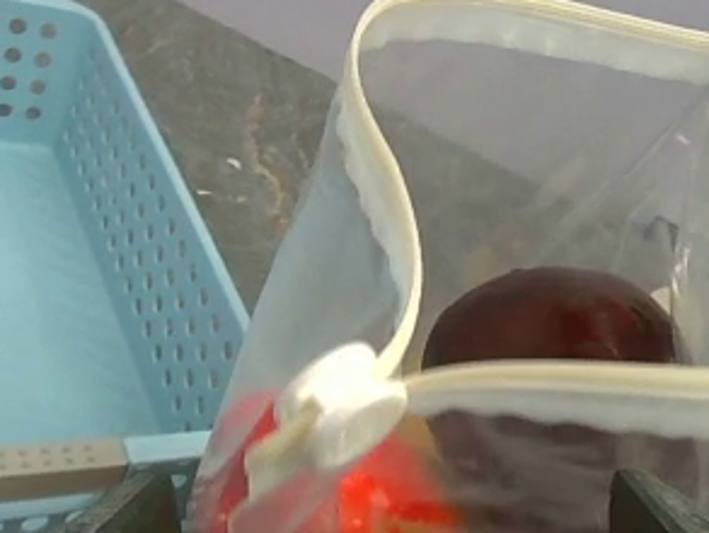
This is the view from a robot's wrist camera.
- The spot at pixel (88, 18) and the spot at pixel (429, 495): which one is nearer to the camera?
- the spot at pixel (429, 495)
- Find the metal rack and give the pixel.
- not found
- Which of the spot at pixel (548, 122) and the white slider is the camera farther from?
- the spot at pixel (548, 122)
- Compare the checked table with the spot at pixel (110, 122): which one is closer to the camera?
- not visible
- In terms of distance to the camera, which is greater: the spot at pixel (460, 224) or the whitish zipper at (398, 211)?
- the spot at pixel (460, 224)
